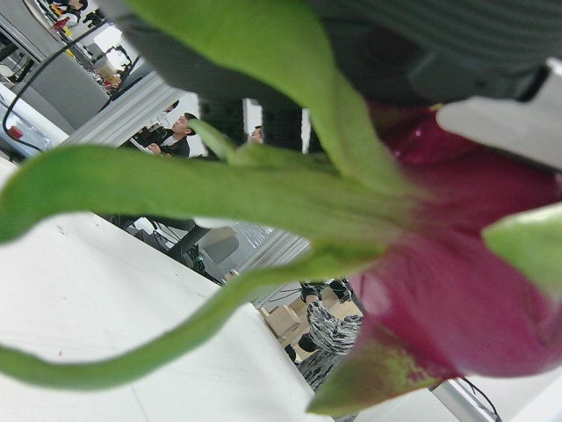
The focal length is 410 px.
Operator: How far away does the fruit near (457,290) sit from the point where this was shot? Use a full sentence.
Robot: Looking through the camera, the fruit near (457,290) is about 10.3 centimetres away.
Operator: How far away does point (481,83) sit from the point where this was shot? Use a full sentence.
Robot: Looking through the camera, point (481,83) is about 7.7 centimetres away.
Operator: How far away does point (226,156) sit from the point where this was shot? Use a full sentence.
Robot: Looking through the camera, point (226,156) is about 11.5 centimetres away.
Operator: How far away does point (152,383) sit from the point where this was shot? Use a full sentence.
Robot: Looking through the camera, point (152,383) is about 58.0 centimetres away.
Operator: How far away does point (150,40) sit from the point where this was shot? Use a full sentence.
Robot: Looking through the camera, point (150,40) is about 8.8 centimetres away.
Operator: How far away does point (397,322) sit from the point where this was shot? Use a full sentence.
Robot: Looking through the camera, point (397,322) is about 12.1 centimetres away.
